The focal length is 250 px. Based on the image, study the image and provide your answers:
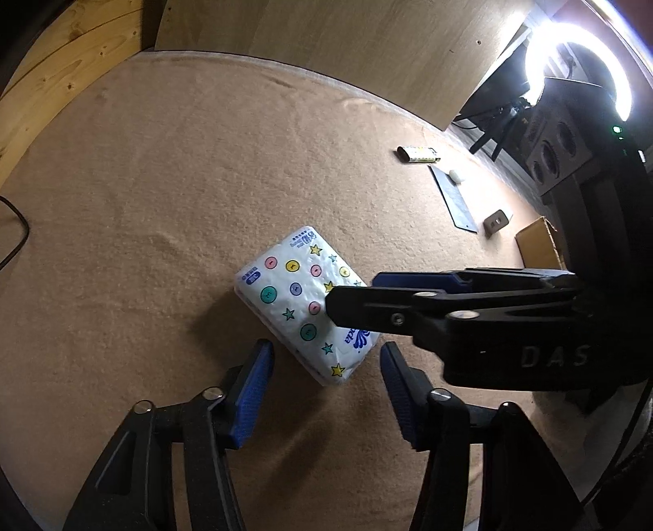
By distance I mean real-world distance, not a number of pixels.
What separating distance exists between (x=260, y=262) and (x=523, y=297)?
0.372 feet

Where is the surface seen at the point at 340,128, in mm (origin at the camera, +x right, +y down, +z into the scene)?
(13, -166, 242)

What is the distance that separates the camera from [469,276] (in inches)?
5.03

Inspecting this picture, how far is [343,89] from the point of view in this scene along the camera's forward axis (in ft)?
0.995

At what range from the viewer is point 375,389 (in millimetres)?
147

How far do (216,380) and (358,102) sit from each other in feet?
1.185

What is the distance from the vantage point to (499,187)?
0.403m

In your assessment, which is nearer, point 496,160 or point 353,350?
point 353,350

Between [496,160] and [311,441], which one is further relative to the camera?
[496,160]

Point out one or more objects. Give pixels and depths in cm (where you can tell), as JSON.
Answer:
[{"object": "tissue pack", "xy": [304, 304], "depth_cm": 11.9}, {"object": "ring light", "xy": [580, 70]}, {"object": "carpet", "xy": [163, 184], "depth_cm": 14.1}]

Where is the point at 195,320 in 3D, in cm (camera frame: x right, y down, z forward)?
(-7.2, 2.2, 12.2)

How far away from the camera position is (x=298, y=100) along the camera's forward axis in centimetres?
23.8

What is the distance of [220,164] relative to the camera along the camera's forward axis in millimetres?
165

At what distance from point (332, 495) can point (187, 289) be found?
5.84 inches

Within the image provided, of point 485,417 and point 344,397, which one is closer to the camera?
point 485,417

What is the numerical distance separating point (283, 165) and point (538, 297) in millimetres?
192

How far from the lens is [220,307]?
0.428 ft

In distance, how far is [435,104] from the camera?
0.347 m
